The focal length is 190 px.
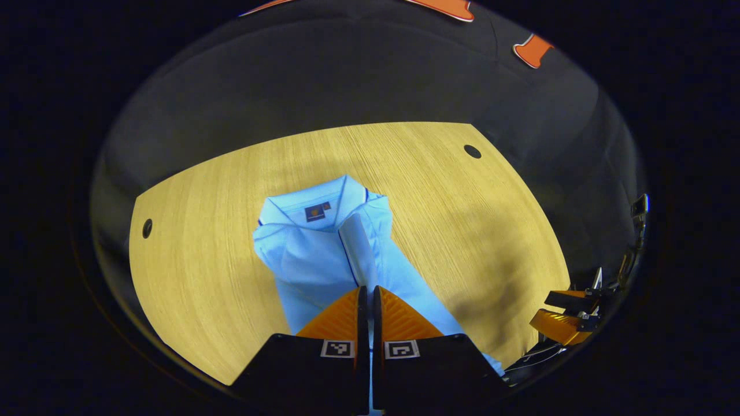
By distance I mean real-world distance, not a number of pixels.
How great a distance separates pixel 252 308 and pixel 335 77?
1.368 feet

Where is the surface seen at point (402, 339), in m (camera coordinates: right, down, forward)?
(0.016, 0.076, 0.076)

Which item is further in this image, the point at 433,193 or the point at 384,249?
the point at 433,193

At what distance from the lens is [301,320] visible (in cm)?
19.0

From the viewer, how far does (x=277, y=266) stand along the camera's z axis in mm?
215

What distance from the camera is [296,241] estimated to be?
227 millimetres

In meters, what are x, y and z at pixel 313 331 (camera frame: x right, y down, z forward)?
(-0.032, 0.074, 0.079)

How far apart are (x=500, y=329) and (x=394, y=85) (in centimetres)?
55.2

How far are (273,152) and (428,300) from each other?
423 mm

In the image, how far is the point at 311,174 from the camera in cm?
32.2

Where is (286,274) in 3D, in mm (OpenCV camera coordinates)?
(-111, 91, 211)

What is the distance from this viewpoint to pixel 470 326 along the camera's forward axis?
0.214 metres

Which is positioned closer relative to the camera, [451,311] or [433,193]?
[451,311]

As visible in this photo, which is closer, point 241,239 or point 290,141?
point 241,239

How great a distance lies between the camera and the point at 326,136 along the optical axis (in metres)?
0.372

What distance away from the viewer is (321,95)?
247mm

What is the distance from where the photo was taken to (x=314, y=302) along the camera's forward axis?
0.202m

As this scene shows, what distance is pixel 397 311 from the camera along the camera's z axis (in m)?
0.108

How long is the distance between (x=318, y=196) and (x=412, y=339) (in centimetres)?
25.9

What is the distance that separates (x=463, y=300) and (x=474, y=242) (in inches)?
4.69

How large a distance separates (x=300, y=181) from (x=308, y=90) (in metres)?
0.186
